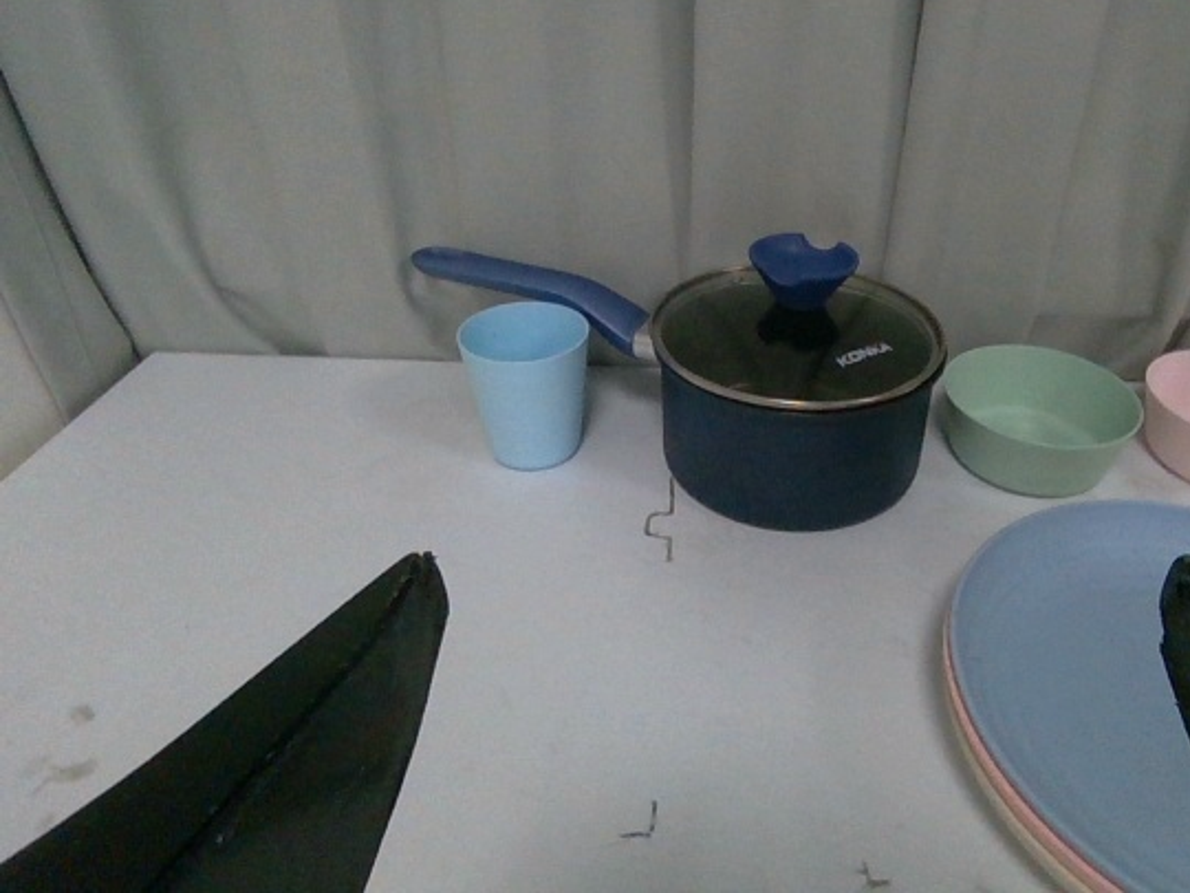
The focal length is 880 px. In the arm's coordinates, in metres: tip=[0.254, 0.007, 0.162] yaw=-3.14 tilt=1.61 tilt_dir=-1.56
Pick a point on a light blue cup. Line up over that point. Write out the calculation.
Light blue cup: pixel (536, 413)
Spot straight below the gripper: below the picture
Offset right in the picture ≈ -0.100 m
Offset up in the picture ≈ 0.367 m
Picture right, in the arm's axes = (cos(yaw), sin(yaw)) = (cos(-3.14), sin(-3.14)) = (-1.000, -0.002)
Picture up, in the arm's axes = (-sin(yaw), cos(yaw)) = (0.002, -1.000)
Move = offset right × picture right + offset up × picture up = -0.100 × (-1.000, -0.002) + 0.367 × (0.002, -1.000) = (0.101, -0.367) m
Goal = tip + move = (0.254, 0.007) + (0.101, -0.367) = (0.355, -0.360) m
Distance to move = √(0.101² + (-0.367)²) = 0.381 m
Lined up before moving (within 0.02 m)? 0.381 ≥ 0.02, so no
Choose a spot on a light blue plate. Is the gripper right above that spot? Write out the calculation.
Light blue plate: pixel (1054, 607)
Spot straight below the gripper: below the picture
Offset right in the picture ≈ 0.175 m
Offset up in the picture ≈ 0.256 m
Picture right, in the arm's axes = (cos(yaw), sin(yaw)) = (cos(-3.14), sin(-3.14)) = (-1.000, -0.002)
Picture up, in the arm's axes = (-sin(yaw), cos(yaw)) = (0.002, -1.000)
Move = offset right × picture right + offset up × picture up = 0.175 × (-1.000, -0.002) + 0.256 × (0.002, -1.000) = (-0.174, -0.256) m
Goal = tip + move = (0.254, 0.007) + (-0.174, -0.256) = (0.080, -0.249) m
Distance to move = √((-0.174)² + (-0.256)²) = 0.310 m
Lined up (within 0.02 m)? 0.310 ≥ 0.02, so no
